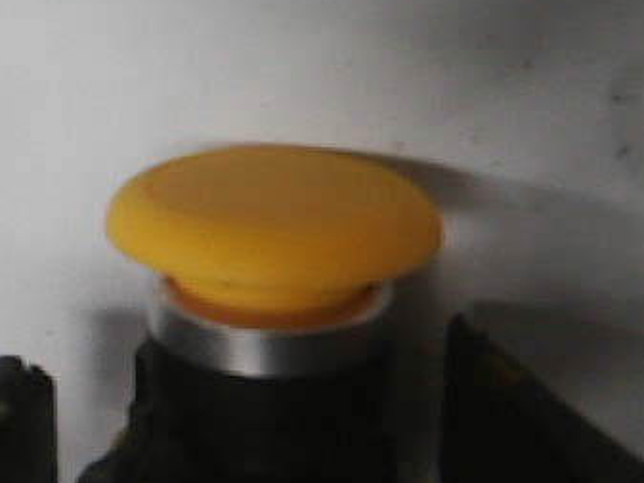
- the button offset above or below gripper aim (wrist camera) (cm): 3 up
